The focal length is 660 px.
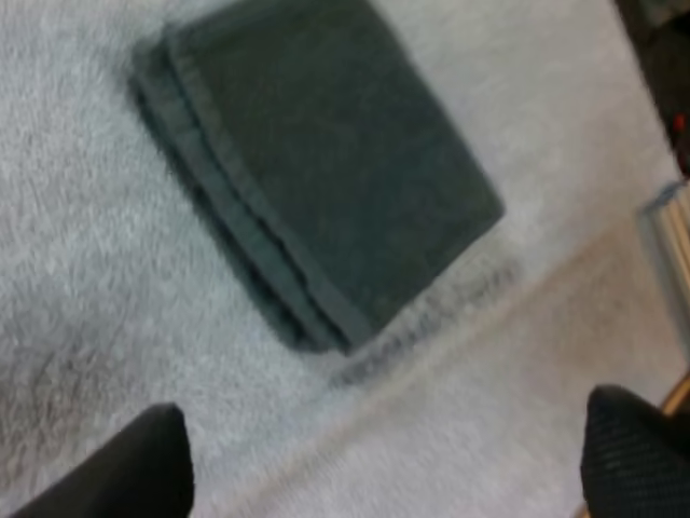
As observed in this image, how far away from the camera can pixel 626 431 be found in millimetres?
81

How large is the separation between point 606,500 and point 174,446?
58 mm

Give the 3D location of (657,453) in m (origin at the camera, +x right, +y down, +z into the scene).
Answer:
(0.034, 0.021, 0.076)

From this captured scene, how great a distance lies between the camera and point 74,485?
74 millimetres

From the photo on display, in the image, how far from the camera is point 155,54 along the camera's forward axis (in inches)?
9.36

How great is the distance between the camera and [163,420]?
88 mm

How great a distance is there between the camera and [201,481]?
8.71 inches

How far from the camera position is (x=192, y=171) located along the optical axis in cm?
24.0

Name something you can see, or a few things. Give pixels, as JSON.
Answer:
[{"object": "folded dark grey-green towel", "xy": [325, 172]}]

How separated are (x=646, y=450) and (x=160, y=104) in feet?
0.674

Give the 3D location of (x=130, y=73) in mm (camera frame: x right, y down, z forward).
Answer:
(-79, -68, 230)

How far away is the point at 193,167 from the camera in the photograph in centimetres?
24.0

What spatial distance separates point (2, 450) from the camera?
0.603 ft

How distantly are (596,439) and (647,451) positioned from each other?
0.042 feet
